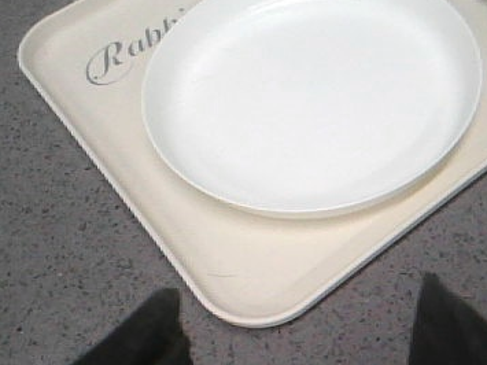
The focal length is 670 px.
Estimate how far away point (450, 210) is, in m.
0.323
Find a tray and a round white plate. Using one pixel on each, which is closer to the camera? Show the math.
Tray: pixel (258, 271), depth ≈ 31.5 cm
Round white plate: pixel (313, 88), depth ≈ 37.7 cm
Depths: 31.5 < 37.7
Closer to the camera: tray
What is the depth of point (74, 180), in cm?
36.3
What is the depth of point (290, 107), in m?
0.370
